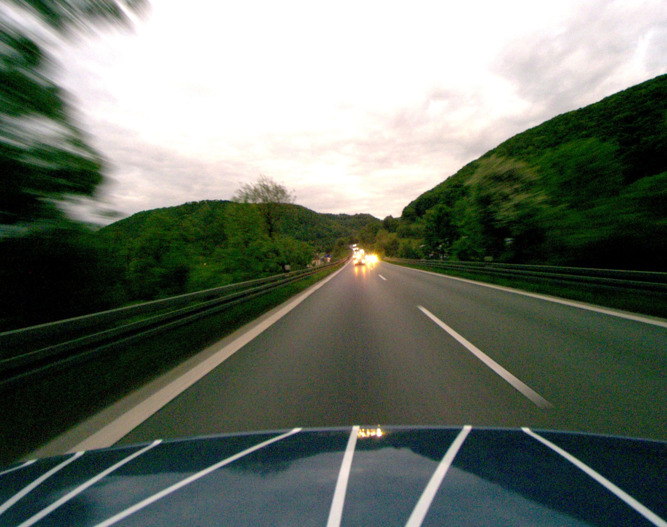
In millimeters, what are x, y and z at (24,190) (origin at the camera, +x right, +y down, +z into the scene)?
(-8133, -1917, 9362)

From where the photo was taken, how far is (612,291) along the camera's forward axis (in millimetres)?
8160

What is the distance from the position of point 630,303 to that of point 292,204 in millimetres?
41977

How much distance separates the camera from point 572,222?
53.7 feet

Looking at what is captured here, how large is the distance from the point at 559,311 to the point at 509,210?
14786mm

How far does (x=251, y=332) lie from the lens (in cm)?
801

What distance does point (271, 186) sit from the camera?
5214 cm

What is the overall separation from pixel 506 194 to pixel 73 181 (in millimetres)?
22888

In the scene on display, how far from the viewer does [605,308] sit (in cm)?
809

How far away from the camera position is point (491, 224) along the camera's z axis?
23.1 metres

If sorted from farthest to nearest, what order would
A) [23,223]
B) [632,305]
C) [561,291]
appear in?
1. [561,291]
2. [23,223]
3. [632,305]

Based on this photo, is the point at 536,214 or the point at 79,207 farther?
the point at 536,214

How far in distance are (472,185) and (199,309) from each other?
72.3ft

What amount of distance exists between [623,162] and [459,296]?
76.5 feet

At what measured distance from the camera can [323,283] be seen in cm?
2229

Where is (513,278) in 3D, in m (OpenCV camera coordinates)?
(7.69, 0.62, 13.49)

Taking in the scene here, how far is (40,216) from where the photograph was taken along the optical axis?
9.50 meters

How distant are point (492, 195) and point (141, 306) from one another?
2156cm

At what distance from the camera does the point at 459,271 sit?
2157cm

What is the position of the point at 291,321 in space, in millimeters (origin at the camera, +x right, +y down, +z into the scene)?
(-1108, 1581, 9056)

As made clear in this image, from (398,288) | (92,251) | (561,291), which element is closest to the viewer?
(561,291)

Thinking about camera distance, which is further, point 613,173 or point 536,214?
point 613,173

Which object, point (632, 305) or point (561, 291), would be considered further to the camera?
point (561, 291)
